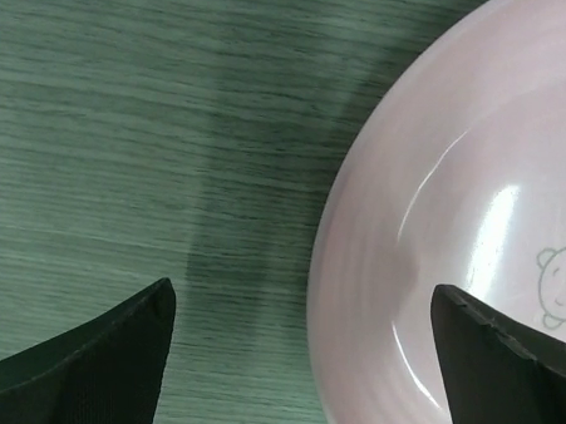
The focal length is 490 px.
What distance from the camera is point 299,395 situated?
0.563 ft

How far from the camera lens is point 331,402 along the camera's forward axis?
0.15m

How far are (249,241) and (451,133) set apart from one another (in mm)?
72

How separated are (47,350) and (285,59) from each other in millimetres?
102

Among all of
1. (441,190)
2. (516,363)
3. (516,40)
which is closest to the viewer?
(516,363)

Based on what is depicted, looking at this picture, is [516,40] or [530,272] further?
[530,272]

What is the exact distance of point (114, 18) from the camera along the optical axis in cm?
14.8

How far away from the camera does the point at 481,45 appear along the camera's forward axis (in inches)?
5.14

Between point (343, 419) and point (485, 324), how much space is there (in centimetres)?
6.6

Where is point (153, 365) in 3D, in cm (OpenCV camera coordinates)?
(-3.4, 4.1, 13.2)

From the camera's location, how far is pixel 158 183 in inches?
6.19

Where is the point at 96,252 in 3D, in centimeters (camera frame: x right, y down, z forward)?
(-5.9, 1.3, 16.1)

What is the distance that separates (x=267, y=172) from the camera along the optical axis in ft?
0.52

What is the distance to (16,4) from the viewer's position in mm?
147

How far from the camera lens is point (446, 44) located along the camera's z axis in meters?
0.13

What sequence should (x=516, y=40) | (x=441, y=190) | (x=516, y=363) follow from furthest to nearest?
(x=441, y=190)
(x=516, y=40)
(x=516, y=363)

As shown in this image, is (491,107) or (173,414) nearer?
(491,107)

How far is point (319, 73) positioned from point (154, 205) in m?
0.07

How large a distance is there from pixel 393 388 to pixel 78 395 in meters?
0.10

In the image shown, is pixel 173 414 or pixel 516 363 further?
pixel 173 414

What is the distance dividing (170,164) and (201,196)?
1.3cm

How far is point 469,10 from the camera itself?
149 millimetres

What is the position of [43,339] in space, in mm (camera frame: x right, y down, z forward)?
(-79, 42, 166)
